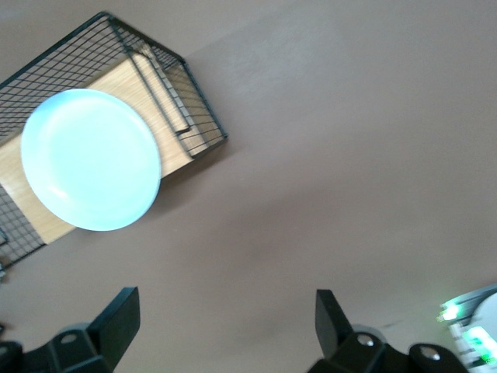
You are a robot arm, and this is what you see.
Test item: indicate whether the plate at <90, 158> is located left or right of the gripper. Use a full sentence. Relative to my fingers, the plate at <90, 158> is on my left.
The plate at <90, 158> relative to the end effector axis, up/down, as seen from the wrist camera? Use a full sentence. Aligning the fingers with the plate at <90, 158>, as seen in the wrist camera, takes a vertical move of 7.0 cm up.
The plate at <90, 158>: still ahead of the fingertips after they advance 40 cm in the direction they face? Reply YES or NO. NO
